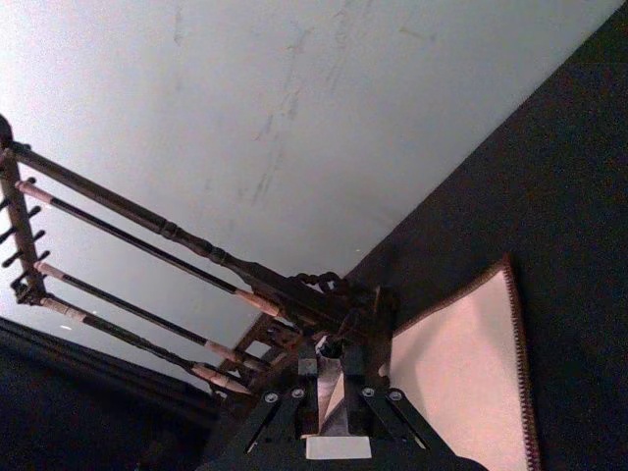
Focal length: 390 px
> Can you tell me which is farther away, pixel (x=141, y=27) or pixel (x=351, y=235)?
pixel (x=351, y=235)
> From this vantage point, how far off is pixel (x=610, y=16), in mm? Roughly is fine.
260 millimetres
> Is pixel (x=420, y=226) more than 500 millimetres from where the picture was taken? (Y/N)
N
> At what distance from the camera does pixel (x=397, y=187) appear, in mm? Roughly is fine.
417 millimetres
